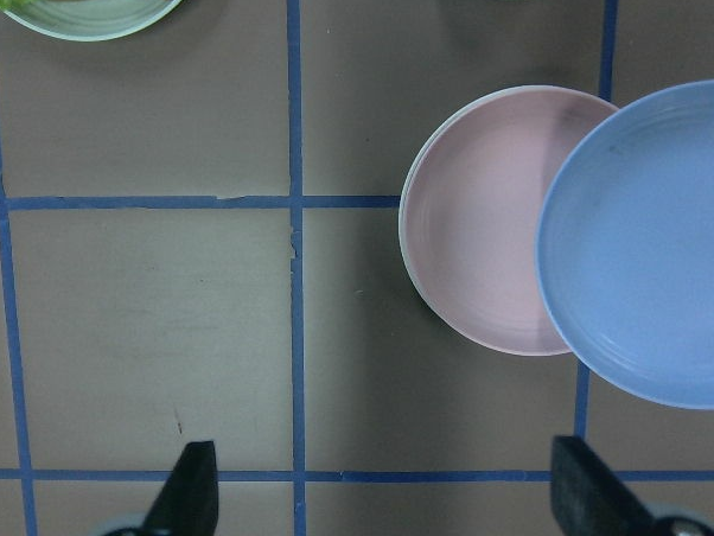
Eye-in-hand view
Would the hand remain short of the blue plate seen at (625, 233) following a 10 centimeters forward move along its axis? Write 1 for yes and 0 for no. 1
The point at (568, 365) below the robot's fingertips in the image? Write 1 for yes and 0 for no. 0.
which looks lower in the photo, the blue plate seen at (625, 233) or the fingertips The fingertips are lower in the photo.
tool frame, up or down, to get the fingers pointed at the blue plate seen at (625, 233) You'd move up.
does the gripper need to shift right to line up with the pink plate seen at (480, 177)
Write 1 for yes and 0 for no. 1
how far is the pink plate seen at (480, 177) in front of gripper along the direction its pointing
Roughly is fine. 28 centimeters or so.
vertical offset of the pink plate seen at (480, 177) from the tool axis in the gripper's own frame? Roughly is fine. Move 9 centimeters up.
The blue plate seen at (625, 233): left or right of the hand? Confirmed: right.
